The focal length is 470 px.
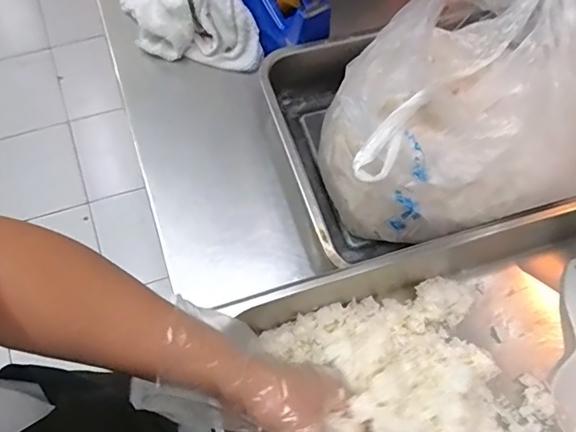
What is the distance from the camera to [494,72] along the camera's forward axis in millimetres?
503

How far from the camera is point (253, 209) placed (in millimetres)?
577

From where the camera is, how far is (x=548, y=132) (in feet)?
1.487

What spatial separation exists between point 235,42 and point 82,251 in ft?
1.412

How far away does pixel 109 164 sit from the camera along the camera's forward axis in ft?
5.185

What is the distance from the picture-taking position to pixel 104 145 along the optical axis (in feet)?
5.266

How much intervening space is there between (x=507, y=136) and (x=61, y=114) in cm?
158.7

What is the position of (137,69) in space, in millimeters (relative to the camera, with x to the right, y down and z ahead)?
(-213, -205, 660)

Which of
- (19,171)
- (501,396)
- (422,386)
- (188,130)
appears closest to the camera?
(422,386)

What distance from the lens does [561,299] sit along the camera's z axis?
1.850 ft

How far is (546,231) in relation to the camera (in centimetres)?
54.8

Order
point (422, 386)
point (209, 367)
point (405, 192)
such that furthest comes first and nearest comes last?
point (405, 192), point (422, 386), point (209, 367)

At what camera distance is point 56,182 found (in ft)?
5.081

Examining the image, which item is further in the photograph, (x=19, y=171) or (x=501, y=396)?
(x=19, y=171)

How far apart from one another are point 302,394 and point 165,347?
0.351ft

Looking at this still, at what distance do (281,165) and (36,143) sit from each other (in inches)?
51.92

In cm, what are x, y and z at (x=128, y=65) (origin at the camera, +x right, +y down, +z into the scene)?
(-22.7, -21.1, 66.4)

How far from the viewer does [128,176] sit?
1.572m

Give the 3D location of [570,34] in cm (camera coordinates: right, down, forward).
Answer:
(25.8, -16.5, 47.7)

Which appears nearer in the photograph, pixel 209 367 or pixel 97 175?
pixel 209 367

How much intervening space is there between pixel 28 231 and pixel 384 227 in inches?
14.15

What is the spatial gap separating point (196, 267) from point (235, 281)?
48 millimetres
